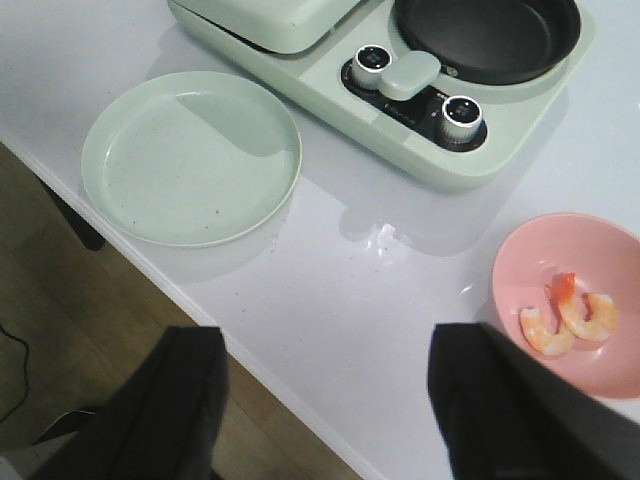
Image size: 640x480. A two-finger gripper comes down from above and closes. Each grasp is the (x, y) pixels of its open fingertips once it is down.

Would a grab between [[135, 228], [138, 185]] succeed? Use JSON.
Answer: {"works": false, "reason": "misses"}

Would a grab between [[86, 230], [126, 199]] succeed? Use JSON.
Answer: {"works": true}

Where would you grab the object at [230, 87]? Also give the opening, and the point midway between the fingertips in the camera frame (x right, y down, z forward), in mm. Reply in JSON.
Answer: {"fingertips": [[269, 141], [306, 132]], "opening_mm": 35, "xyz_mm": [-26, -84, 451]}

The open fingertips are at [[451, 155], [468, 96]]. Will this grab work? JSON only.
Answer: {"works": true}

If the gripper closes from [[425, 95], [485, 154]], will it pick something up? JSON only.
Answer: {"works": false, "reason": "blocked"}

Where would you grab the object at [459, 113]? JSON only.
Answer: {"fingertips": [[453, 90], [455, 160]]}

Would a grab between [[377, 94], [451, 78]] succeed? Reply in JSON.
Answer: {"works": false, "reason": "finger_hits_object"}

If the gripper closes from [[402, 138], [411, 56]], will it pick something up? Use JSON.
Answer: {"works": true}

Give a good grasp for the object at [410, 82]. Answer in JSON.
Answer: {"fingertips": [[357, 82], [452, 109]]}

